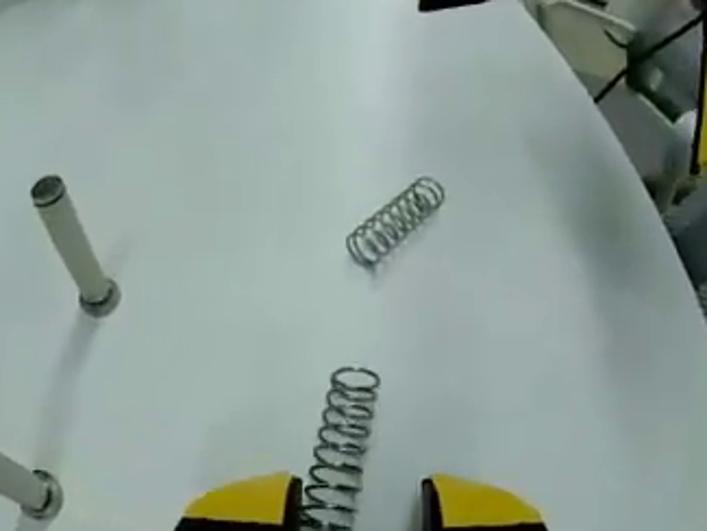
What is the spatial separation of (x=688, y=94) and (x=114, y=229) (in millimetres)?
1204

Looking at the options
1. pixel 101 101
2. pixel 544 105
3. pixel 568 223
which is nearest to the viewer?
pixel 568 223

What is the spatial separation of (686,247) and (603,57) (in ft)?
4.154

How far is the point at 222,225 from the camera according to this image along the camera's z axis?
19.2 centimetres

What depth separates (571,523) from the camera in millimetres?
122

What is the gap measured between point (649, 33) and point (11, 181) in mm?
1274

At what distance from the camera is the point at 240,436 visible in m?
0.135

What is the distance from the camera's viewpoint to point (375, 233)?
18.9 cm

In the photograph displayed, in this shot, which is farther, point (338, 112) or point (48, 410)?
point (338, 112)

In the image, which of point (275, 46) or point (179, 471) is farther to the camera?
point (275, 46)

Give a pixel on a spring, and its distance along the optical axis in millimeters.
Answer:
[338,449], 135 millimeters

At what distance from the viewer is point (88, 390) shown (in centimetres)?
13.7

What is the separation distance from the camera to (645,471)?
0.133 meters

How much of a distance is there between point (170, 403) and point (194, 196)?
0.100 metres

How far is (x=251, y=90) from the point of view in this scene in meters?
0.268

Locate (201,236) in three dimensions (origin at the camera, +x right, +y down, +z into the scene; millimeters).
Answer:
(-64, -12, 187)

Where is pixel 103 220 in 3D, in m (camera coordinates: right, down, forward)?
(-0.114, -0.020, 0.188)

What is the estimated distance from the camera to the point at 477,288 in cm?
18.2
